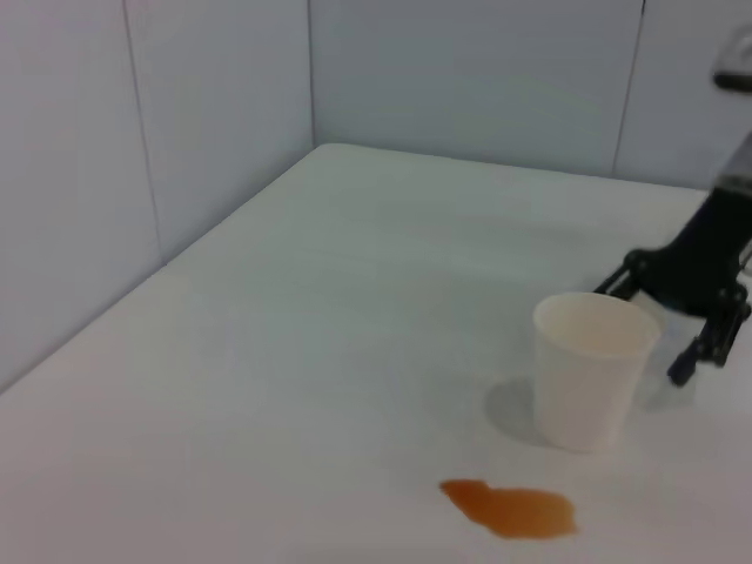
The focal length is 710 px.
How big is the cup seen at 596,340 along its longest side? Around 9.9 cm, longest side.
